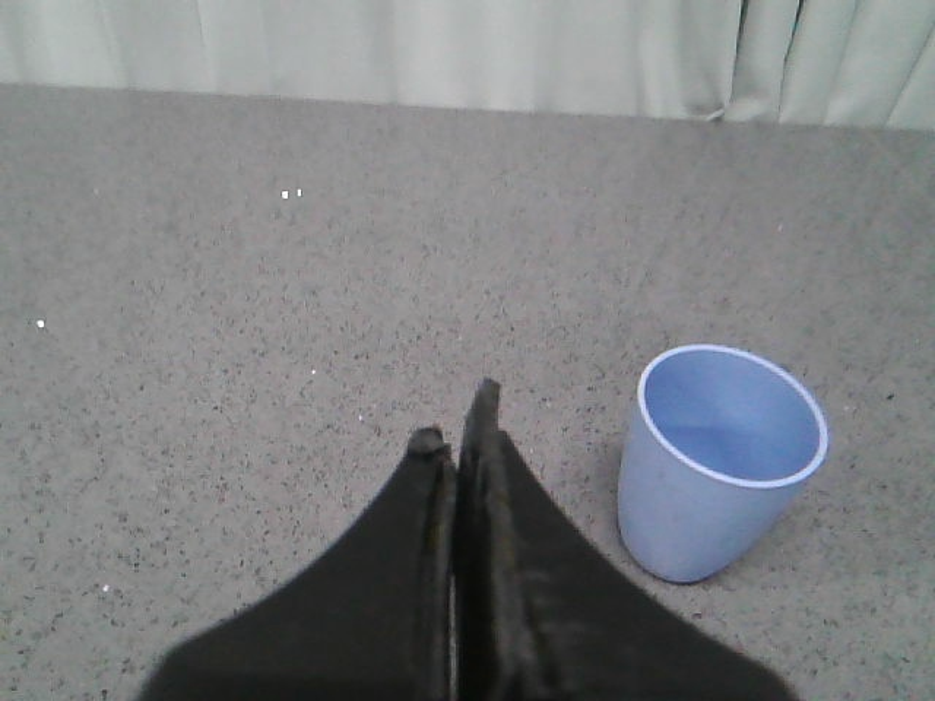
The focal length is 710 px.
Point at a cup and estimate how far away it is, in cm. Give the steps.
Position in the image: (728, 431)
Opposite edges: (627, 546), (774, 365)
Span in pixels = sqrt((774 - 627)^2 + (546 - 365)^2) = 233 px
Actual span: about 11.5 cm
Depth = focal length * actual span / span in pixels = 710 * 11.5 / 233 = 35.0 cm
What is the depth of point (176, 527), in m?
0.37
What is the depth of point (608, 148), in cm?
68.9
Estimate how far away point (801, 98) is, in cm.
73.8
